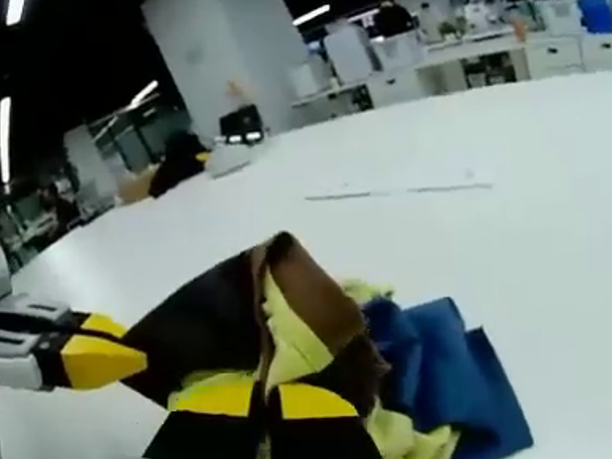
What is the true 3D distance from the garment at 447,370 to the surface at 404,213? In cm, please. roughly 23.4cm
